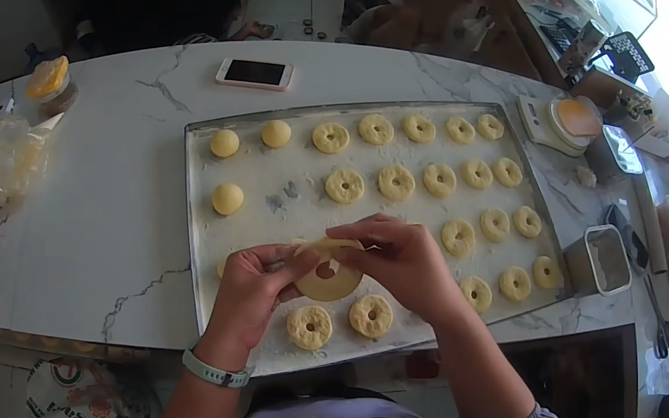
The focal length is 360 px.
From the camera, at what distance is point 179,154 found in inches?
22.18

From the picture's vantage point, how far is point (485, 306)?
1.678 feet

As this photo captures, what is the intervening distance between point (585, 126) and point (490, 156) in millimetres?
325

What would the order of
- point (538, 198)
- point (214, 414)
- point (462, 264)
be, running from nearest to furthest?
point (214, 414) < point (462, 264) < point (538, 198)

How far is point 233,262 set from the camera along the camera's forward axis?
327mm

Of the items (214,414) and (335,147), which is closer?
(214,414)

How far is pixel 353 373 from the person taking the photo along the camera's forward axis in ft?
3.891

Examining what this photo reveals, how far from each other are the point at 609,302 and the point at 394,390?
88.8 cm

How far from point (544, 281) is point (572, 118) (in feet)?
1.343

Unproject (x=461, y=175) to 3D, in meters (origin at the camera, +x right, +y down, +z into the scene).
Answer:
(0.220, -0.062, 0.603)

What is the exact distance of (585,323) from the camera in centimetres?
53.6

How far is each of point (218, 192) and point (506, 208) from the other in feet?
1.565

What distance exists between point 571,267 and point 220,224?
60.8 centimetres

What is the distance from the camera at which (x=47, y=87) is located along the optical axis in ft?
1.635

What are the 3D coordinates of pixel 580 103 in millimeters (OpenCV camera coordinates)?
(597, -277, 709)

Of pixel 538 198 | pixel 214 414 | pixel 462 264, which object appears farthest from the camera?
pixel 538 198

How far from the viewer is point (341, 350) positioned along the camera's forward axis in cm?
46.8

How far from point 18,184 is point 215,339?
511mm

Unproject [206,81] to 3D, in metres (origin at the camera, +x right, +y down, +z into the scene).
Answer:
(-0.234, -0.246, 0.625)

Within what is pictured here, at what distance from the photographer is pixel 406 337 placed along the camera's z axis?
485 millimetres

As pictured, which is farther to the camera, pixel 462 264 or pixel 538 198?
pixel 538 198

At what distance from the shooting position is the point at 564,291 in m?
0.542

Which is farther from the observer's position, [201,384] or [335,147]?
[335,147]
